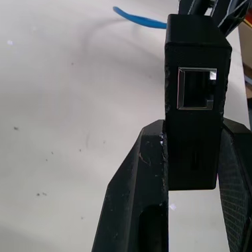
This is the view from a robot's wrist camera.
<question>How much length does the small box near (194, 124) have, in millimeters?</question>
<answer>approximately 69 mm</answer>
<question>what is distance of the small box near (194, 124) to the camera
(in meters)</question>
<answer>approximately 0.089 m</answer>
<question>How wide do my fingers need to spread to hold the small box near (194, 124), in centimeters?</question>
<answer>approximately 2.0 cm</answer>
